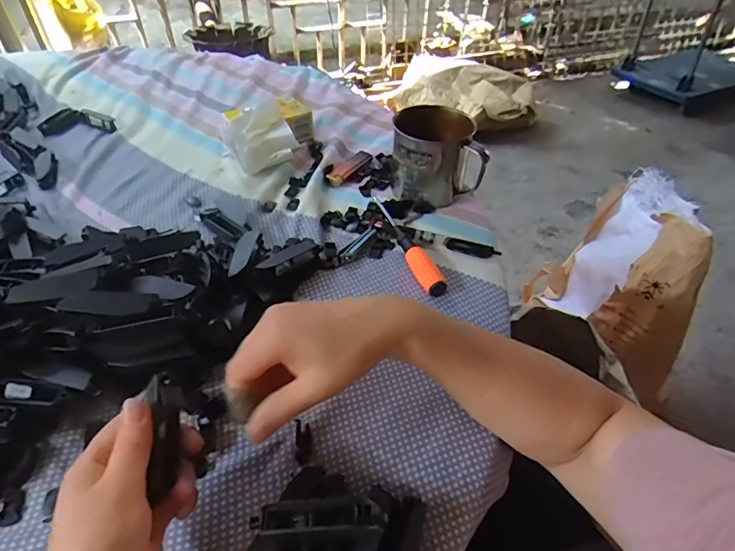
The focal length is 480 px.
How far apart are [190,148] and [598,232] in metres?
0.979

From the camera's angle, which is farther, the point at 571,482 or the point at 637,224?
the point at 637,224

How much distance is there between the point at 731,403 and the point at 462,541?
1.435m

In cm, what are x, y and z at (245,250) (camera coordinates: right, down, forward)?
(-11.6, -2.4, 45.9)

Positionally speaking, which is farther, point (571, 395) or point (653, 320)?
point (653, 320)

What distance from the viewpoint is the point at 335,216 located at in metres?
0.553

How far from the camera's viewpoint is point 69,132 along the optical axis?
2.241ft

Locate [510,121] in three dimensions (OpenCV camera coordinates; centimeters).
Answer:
(74.2, -79.9, 248.4)

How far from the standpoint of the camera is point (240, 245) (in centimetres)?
47.5

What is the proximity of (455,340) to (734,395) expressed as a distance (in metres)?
1.464

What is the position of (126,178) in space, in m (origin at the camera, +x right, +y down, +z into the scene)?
(-0.306, -0.124, 0.610)

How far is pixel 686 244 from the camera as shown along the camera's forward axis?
767 mm

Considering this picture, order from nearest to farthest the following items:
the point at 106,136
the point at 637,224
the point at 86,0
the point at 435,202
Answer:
the point at 435,202 < the point at 106,136 < the point at 637,224 < the point at 86,0

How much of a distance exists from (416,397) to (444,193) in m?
0.271

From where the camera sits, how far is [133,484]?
255mm

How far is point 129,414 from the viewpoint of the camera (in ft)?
0.911

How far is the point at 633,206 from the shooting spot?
1114 mm

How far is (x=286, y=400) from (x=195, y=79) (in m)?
0.724

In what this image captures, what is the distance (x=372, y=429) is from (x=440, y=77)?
2460mm

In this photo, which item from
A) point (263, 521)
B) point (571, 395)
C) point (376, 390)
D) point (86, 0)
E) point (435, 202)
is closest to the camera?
point (263, 521)

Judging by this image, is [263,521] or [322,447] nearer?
[263,521]

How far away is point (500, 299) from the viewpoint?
0.469 meters

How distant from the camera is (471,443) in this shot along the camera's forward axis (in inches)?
14.23
